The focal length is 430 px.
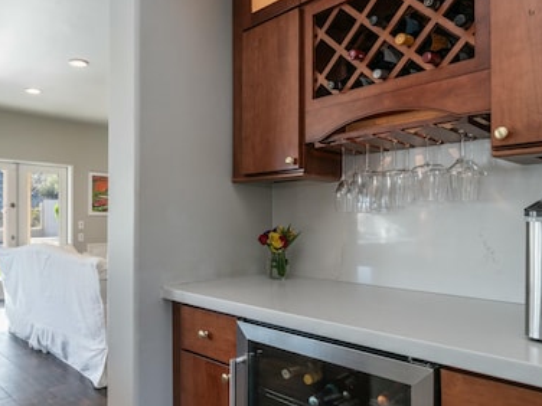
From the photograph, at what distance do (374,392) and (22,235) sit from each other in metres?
6.08

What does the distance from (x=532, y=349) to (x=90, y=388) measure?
279 cm

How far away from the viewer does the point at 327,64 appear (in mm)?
1674

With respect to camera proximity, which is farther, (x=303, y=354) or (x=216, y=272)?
(x=216, y=272)

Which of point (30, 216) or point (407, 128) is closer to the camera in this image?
point (407, 128)

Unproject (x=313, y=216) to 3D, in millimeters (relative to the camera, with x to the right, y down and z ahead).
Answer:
(188, 64, 1996)

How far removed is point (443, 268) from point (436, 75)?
0.68 metres

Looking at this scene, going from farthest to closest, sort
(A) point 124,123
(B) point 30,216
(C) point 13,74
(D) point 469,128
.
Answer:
(B) point 30,216
(C) point 13,74
(A) point 124,123
(D) point 469,128

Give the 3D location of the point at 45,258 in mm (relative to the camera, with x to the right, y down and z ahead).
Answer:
(-1901, 467, 3509)

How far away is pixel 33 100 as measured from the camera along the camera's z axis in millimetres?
5200

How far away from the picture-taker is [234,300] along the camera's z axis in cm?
143

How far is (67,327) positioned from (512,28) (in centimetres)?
333

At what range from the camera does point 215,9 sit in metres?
1.89

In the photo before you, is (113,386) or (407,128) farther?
(113,386)

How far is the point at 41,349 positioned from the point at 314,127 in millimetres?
3236

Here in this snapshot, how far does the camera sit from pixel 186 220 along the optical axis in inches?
68.9

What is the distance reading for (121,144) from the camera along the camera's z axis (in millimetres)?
1652

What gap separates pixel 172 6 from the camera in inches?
68.3

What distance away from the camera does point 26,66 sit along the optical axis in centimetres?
408

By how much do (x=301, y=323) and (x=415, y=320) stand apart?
0.31m

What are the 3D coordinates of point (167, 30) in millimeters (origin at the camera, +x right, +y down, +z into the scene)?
(-412, -680, 1717)

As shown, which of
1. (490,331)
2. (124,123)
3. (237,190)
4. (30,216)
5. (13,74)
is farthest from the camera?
(30,216)

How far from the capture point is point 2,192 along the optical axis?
5.78m
